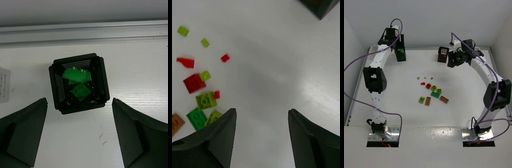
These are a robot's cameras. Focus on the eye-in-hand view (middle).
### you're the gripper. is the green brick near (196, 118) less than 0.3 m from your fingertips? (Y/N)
Y.

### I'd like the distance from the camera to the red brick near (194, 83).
0.329 m.

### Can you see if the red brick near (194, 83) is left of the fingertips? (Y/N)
Y.

